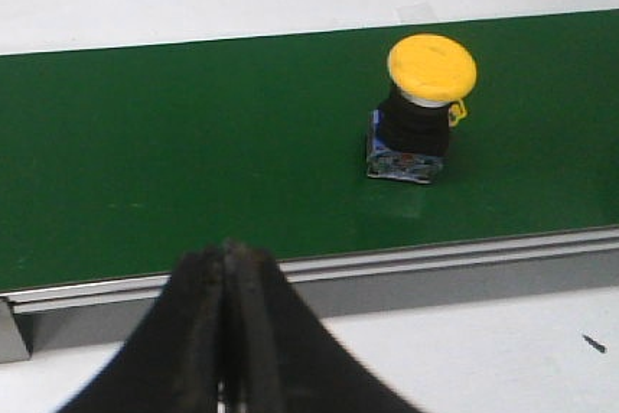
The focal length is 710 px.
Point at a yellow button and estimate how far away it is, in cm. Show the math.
Position in the image: (430, 67)
Opposite edges: (388, 67), (475, 67)
Apparent size = 475 - 388 = 87 px
Actual size ≈ 3.7 cm
Distance from the camera = focal length × actual size / apparent size = 710 × 3.7 / 87 = 30.2 cm
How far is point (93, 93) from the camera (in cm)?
38.6
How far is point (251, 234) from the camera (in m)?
0.333
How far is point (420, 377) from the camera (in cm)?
36.4
